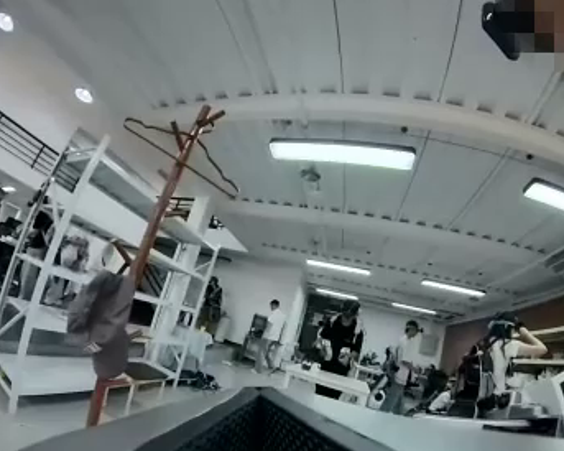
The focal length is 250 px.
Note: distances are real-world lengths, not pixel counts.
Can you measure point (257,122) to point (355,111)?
1.02 m
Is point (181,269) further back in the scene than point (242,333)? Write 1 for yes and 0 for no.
0
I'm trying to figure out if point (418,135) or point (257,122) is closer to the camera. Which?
point (418,135)
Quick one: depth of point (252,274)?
6.05 m
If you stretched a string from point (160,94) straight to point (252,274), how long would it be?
4.58 m
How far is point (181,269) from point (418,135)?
2.71 m
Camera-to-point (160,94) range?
2.31 m
